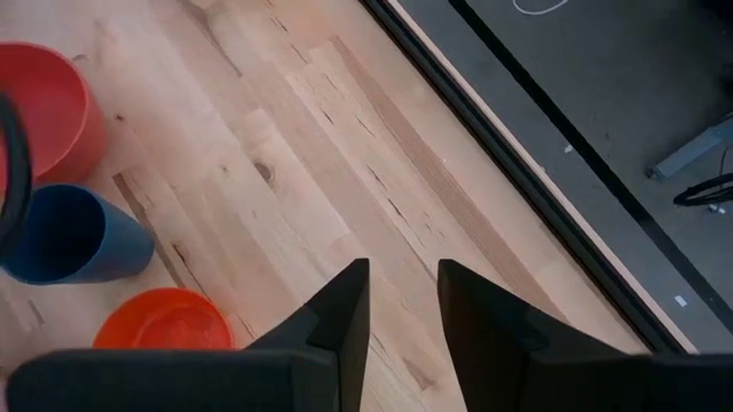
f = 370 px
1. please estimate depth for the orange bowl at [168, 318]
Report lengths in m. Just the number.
0.361
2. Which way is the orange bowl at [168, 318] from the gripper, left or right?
left
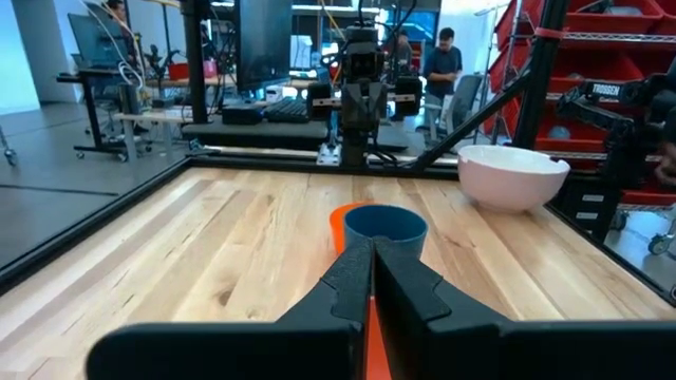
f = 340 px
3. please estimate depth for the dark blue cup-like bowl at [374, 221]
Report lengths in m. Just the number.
0.358
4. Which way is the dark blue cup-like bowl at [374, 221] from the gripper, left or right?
right
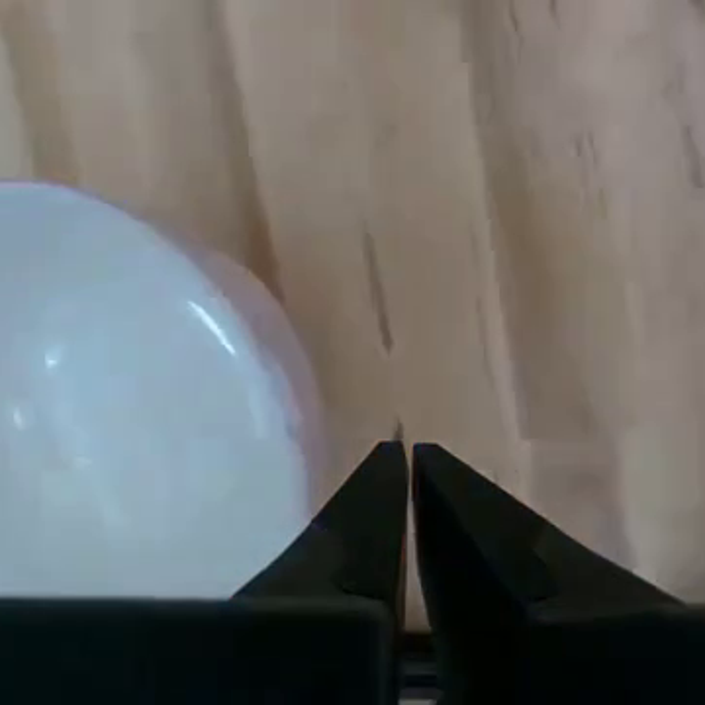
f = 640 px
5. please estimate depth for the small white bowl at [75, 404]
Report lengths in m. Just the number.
0.259
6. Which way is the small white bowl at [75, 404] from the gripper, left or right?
left
